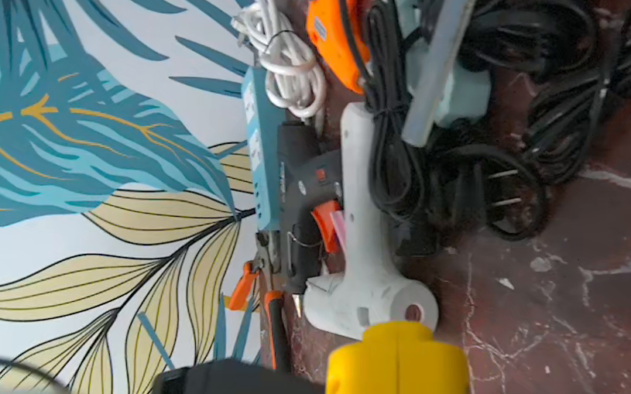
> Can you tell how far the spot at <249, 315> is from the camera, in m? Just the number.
0.787
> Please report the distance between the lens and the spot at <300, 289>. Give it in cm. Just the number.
49.5
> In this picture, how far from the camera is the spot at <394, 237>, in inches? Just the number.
12.6
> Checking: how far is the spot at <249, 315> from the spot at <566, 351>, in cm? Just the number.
61.1
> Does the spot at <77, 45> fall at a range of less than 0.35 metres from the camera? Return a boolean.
false
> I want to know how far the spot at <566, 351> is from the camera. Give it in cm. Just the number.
22.2
